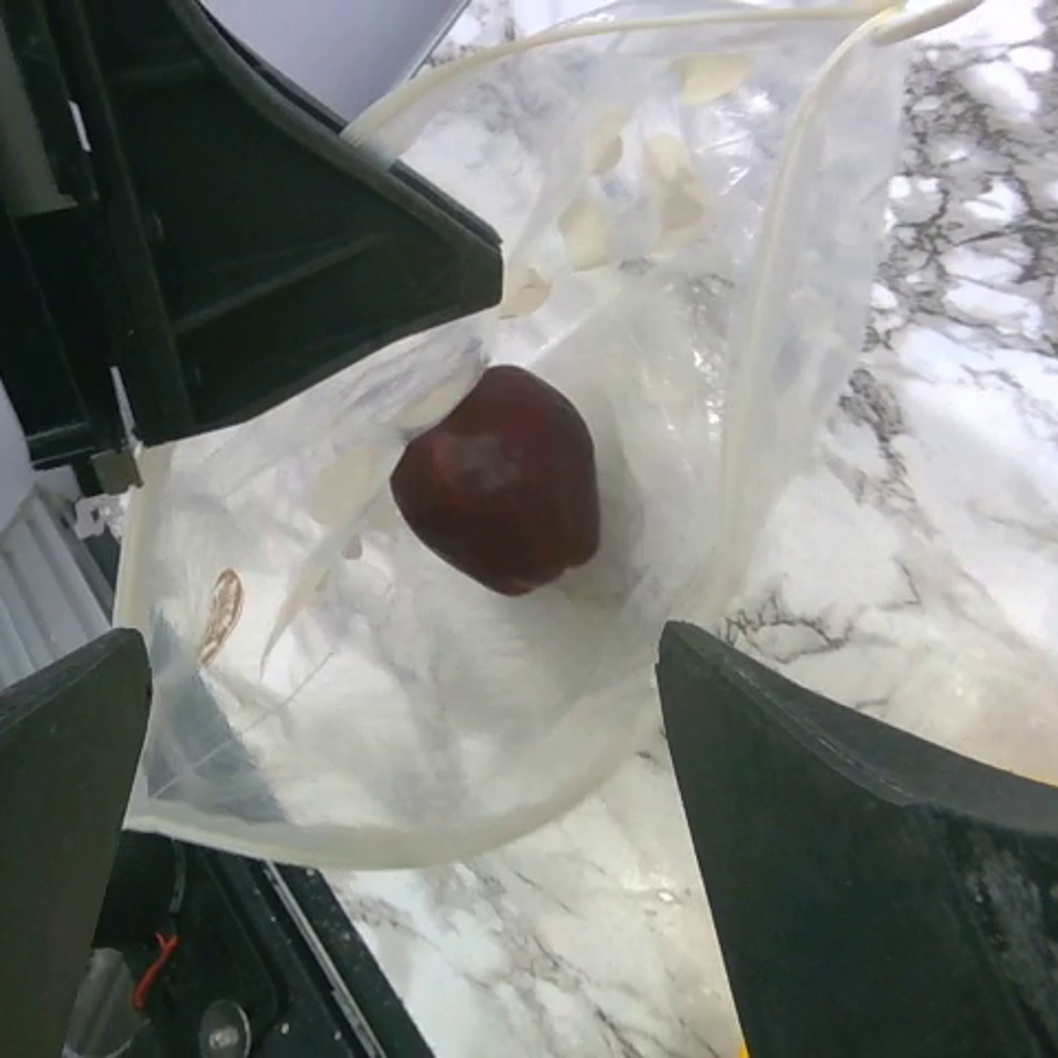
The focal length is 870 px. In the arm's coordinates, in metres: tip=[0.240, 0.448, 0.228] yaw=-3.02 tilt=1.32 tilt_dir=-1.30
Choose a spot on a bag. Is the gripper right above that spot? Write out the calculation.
Bag: at (677, 164)
Where the gripper would land: (715, 780)
Offset right in the picture ≈ 0.025 m, after correcting for the viewing angle (in raw pixels, the point is left of the landing spot)
Offset up in the picture ≈ 0.270 m
Picture right, in the arm's axes = (cos(yaw), sin(yaw)) = (cos(-3.02), sin(-3.02)) = (-0.993, -0.121)
Picture up, in the arm's axes = (-sin(yaw), cos(yaw)) = (0.121, -0.993)
Move = offset right × picture right + offset up × picture up = 0.025 × (-0.993, -0.121) + 0.270 × (0.121, -0.993) = (0.008, -0.271) m
Target = tip + move = (0.240, 0.448) + (0.008, -0.271) = (0.248, 0.177) m
Length of the move = √(0.008² + (-0.271)²) = 0.271 m
Lined up (within 0.02 m)? 0.271 ≥ 0.02, so no
